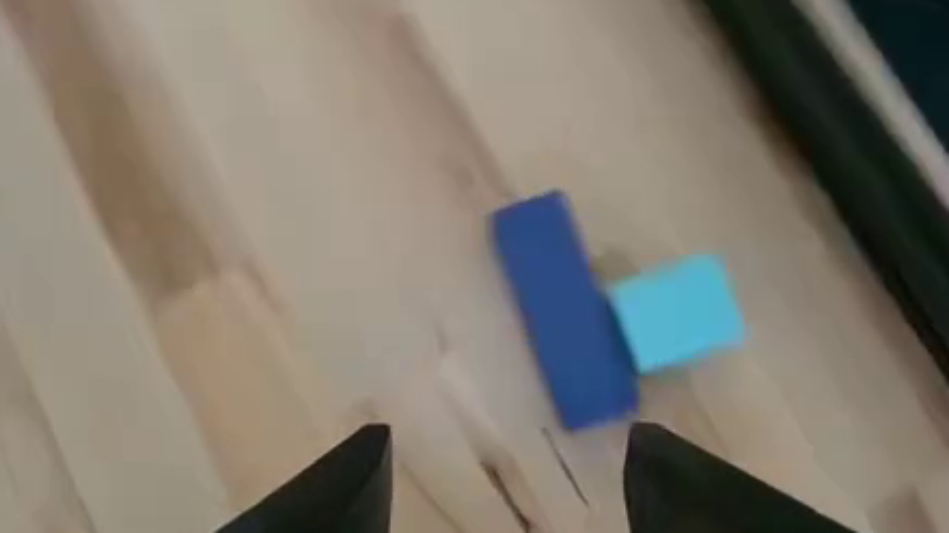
The cyan cube seen at (x=676, y=311) is, relative to the gripper in this image, on the right.
Keeping the gripper fixed, to line up with it the blue bar would have to be pushed in this view to the left.
